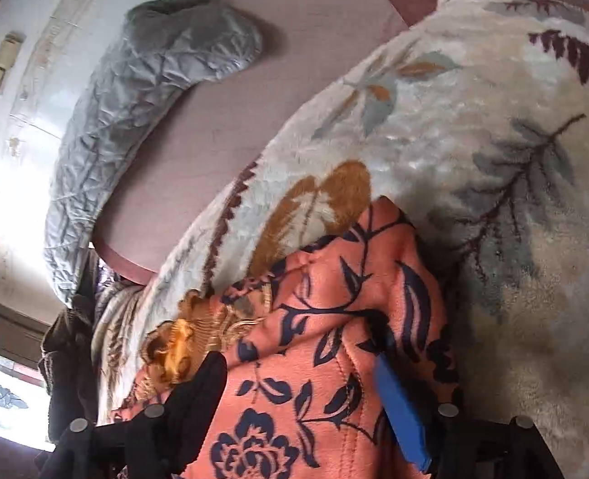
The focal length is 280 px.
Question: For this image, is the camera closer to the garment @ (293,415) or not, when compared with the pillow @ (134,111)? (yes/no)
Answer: Yes.

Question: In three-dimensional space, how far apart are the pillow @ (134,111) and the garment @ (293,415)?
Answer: Around 36 cm, point to point.

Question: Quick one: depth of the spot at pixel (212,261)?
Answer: I'd estimate 29 cm.

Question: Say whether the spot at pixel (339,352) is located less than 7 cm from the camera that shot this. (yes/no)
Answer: No.

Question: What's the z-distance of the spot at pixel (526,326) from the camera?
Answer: 8 cm, roughly.

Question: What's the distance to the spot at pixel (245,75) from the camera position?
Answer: It's roughly 31 cm from the lens.

